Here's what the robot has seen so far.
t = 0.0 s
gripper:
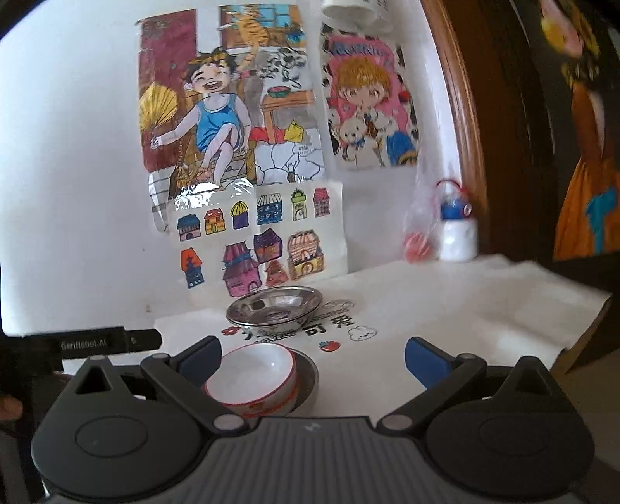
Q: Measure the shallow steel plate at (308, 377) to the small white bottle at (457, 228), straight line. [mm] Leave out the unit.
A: 508
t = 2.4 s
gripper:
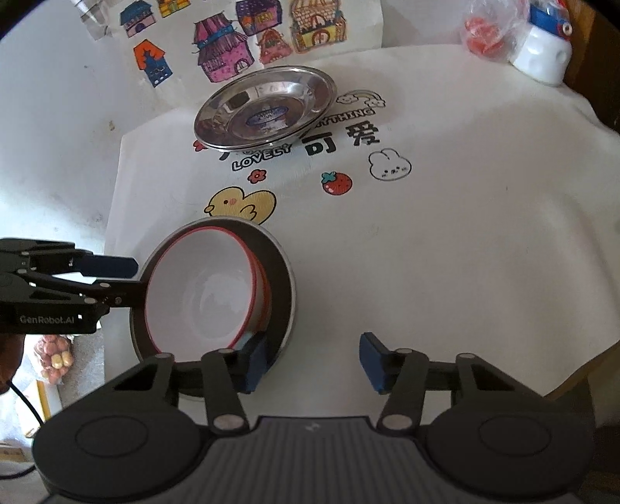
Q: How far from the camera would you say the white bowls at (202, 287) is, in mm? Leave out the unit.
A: 162
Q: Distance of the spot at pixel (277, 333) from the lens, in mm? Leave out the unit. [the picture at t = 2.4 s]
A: 153
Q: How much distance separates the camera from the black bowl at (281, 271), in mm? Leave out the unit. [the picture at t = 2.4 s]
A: 165
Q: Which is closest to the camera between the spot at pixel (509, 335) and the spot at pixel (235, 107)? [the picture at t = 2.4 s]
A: spot at pixel (509, 335)
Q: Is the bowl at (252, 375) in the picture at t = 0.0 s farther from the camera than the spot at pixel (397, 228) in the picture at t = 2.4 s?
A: yep
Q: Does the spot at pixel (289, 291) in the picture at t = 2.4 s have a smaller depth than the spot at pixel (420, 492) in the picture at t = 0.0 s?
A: nope
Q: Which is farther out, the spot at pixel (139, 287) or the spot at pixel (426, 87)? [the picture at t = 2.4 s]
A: spot at pixel (426, 87)
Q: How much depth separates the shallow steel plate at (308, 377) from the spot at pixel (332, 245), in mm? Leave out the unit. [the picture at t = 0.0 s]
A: 389
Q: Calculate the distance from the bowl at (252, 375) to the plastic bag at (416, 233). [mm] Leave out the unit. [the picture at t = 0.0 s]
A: 522
